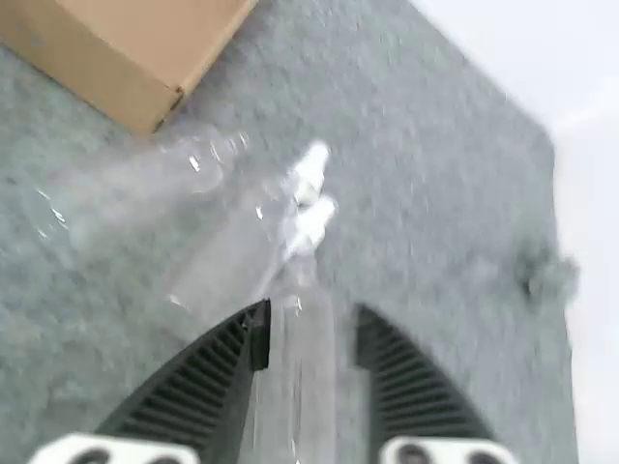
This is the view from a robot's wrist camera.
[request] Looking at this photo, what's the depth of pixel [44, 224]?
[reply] about 19.6 centimetres
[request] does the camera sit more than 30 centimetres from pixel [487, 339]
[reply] yes
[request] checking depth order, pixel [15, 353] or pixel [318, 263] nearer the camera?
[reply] pixel [15, 353]
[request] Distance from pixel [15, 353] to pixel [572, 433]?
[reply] about 45.2 centimetres
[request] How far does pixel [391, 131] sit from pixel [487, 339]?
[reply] about 19.3 centimetres
